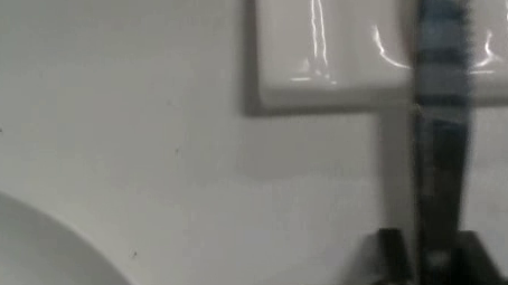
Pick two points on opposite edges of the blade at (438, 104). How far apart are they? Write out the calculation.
True size ≈ 1.5 cm
Opposite edges: (415, 104), (469, 104)
Apparent size = 469 - 415 = 54 px
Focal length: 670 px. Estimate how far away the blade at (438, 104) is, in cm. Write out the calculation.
Depth = focal length * true size / apparent size = 670 * 1.5 / 54 = 18.6 cm
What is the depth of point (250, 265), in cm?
20.4
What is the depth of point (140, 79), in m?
0.208
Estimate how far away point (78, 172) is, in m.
0.204
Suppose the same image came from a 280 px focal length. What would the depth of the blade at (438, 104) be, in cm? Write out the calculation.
Depth = focal length * true size / apparent size = 280 * 1.5 / 54 = 7.8 cm
